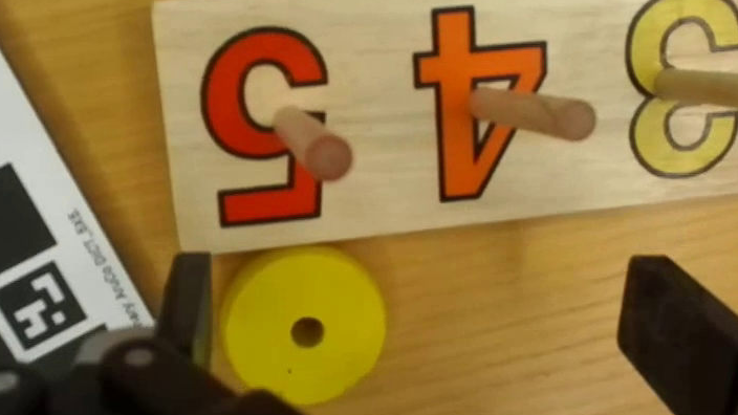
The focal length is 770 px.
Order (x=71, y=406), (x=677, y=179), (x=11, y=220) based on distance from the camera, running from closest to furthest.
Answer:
(x=71, y=406) → (x=11, y=220) → (x=677, y=179)

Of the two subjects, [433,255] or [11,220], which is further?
[433,255]

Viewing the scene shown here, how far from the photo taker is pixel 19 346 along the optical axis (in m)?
0.158

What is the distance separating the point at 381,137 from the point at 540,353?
0.072 m

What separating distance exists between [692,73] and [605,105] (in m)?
0.017

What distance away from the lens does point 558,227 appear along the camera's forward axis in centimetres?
18.9

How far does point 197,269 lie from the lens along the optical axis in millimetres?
142

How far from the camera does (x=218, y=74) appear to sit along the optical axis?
0.498 ft

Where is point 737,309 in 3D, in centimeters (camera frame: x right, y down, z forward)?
(9.0, 2.5, 20.5)

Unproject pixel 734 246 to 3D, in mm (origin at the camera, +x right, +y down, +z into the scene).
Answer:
(88, 9, 200)

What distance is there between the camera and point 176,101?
0.497 feet

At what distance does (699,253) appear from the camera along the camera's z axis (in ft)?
0.652

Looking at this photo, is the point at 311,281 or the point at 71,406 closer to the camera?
the point at 71,406

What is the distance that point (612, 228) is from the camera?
0.192m

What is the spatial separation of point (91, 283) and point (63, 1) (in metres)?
0.060

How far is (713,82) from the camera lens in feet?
0.507

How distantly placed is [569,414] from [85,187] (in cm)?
13.0

